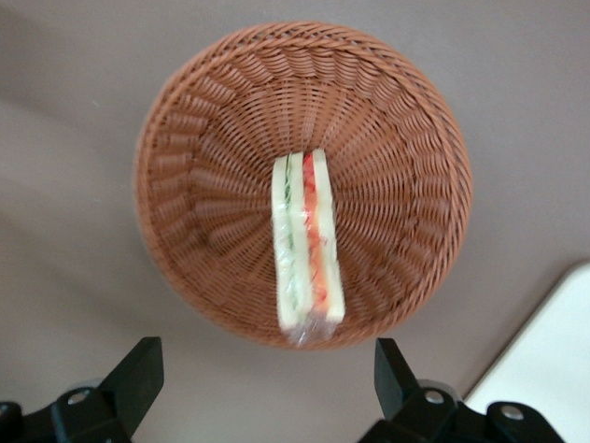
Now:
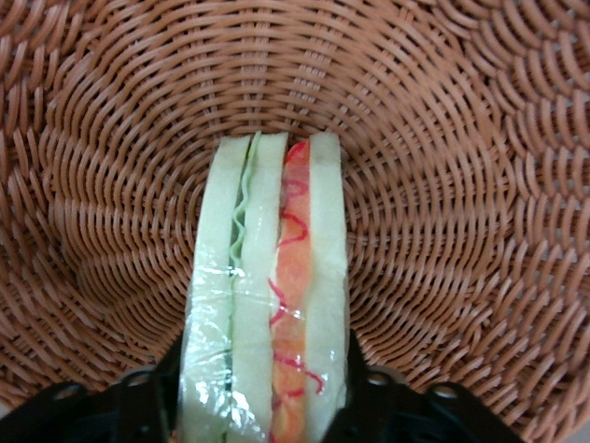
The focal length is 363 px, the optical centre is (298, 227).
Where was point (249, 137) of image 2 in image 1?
[287, 156]
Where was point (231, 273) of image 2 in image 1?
[287, 207]
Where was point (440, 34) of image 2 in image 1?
[359, 99]
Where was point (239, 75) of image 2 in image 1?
[278, 131]
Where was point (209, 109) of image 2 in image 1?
[267, 148]
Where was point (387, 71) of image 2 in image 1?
[341, 118]
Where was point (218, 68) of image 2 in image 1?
[268, 130]
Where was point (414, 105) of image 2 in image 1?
[356, 130]
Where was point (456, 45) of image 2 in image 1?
[367, 102]
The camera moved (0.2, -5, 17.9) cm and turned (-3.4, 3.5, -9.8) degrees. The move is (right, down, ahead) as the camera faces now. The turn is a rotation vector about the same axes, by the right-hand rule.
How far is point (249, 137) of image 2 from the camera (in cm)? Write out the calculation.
In image 1: (287, 156)
Lens distortion: small
Without the rotation = (287, 156) rotated by (3.4, -3.5, 9.8) degrees = (279, 130)
Shift in x = 279 − 249 = 30 px
Pixels from centre = 279 − 298 = -19 px
Depth = (focal length × move right − pixels from centre × move ahead) / shift = (363 × 0.2 − (-19) × 17.9) / 30 = (72.6 − (-340.1)) / 30 = 412.7 / 30 = 13.8 cm
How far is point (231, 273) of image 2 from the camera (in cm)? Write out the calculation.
In image 1: (287, 207)
Lens distortion: small
Without the rotation = (287, 207) rotated by (3.4, -3.5, 9.8) degrees = (270, 182)
Shift in y = 182 − 273 = -91 px
Pixels from centre = 182 − 227 = -45 px
Depth = (focal length × move down − pixels from centre × move ahead) / shift = (363 × (-5) − (-45) × 17.9) / (-91) = (-1815 − (-805.5)) / (-91) = -1009.5 / (-91) = 11.1 cm
